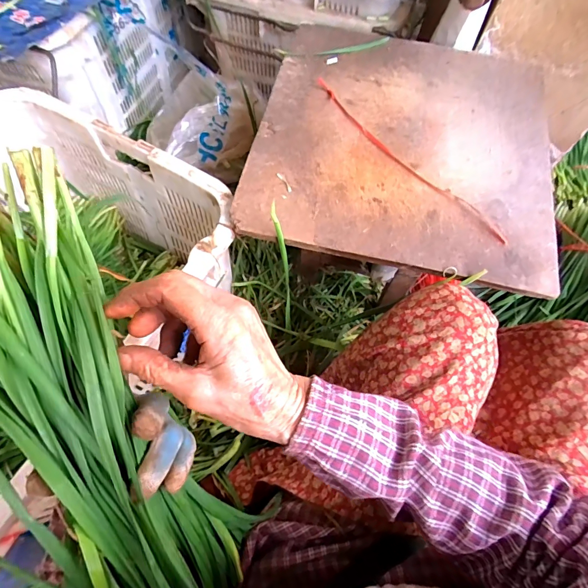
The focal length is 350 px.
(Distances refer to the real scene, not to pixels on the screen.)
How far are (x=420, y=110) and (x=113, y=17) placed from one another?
672mm

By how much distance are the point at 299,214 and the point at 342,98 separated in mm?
225

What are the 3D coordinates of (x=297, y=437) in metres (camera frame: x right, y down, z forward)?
(0.003, 0.092, 0.228)

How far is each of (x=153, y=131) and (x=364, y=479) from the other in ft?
2.535

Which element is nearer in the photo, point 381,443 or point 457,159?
point 381,443

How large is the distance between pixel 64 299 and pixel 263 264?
536 mm

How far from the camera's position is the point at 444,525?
24.3 centimetres

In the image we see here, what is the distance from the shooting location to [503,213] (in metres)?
0.474

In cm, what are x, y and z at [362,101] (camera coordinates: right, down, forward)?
(10.7, -29.9, 54.9)

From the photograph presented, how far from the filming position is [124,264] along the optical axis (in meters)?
0.742

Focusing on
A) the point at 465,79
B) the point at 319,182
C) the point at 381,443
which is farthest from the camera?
the point at 465,79

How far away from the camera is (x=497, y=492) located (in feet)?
0.803

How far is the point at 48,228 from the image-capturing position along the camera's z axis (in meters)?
0.207

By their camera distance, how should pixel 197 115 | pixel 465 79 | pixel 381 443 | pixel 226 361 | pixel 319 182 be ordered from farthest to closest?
pixel 197 115 → pixel 465 79 → pixel 319 182 → pixel 381 443 → pixel 226 361

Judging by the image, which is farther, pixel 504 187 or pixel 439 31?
pixel 439 31

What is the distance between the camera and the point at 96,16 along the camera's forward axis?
69.0 centimetres

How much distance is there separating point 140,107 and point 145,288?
0.922 metres

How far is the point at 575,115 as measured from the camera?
0.659 metres

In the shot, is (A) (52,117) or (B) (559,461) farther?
(A) (52,117)

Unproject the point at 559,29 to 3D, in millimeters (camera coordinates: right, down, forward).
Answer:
(419, -417, 560)

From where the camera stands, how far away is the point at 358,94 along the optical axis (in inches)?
21.80

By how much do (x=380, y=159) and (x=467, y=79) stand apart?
0.747 ft

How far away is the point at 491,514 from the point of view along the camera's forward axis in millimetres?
239
